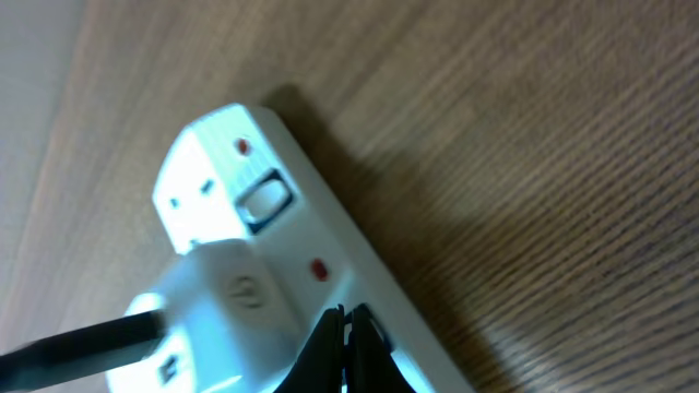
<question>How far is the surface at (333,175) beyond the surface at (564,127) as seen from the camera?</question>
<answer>4.2 cm</answer>
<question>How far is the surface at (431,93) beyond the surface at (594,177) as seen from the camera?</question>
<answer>2.4 cm</answer>
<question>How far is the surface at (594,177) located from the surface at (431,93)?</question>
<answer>4.9 cm</answer>
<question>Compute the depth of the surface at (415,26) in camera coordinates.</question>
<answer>11.1 cm</answer>
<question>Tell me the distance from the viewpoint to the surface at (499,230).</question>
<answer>9.8 cm</answer>
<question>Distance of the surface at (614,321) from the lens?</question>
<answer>8.3 cm</answer>
